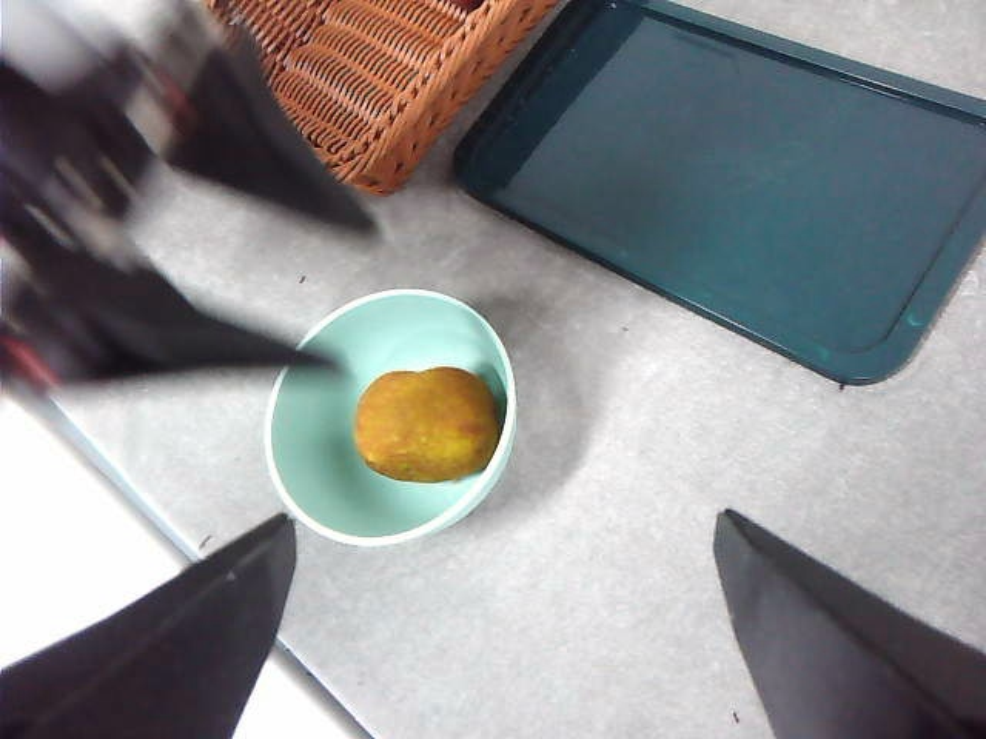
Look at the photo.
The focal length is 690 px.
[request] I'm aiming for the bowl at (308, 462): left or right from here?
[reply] left
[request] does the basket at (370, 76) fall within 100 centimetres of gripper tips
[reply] yep
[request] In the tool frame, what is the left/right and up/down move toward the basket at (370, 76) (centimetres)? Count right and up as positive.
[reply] [-8.7, 8.5]
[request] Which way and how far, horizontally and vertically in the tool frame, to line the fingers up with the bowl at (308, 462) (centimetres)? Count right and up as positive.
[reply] [-9.1, -8.4]
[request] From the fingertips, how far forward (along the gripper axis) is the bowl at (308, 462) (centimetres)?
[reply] 17.8
